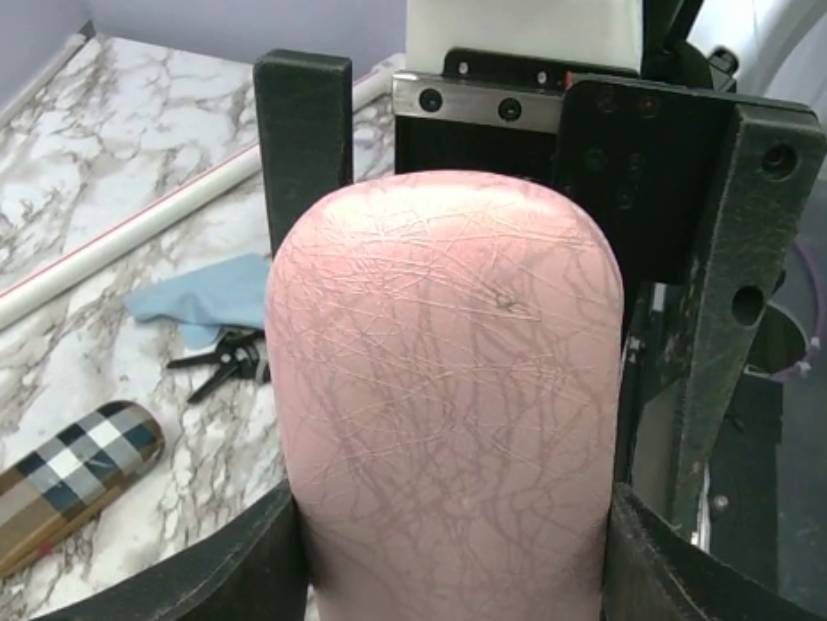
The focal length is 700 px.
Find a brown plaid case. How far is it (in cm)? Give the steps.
Position in the image: (79, 472)
Opposite edges: (28, 456), (81, 525)
Size in the image = √((81 − 28)² + (525 − 456)²) = 87 px
Actual size ≈ 6.4 cm
Depth = focal length × actual size ÷ size in the image = 700 × 6.4 ÷ 87 = 51.5 cm
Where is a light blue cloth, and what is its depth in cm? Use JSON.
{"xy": [208, 299], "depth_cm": 63.1}
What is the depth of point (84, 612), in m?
0.080
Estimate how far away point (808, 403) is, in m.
0.624
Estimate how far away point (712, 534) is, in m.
0.550
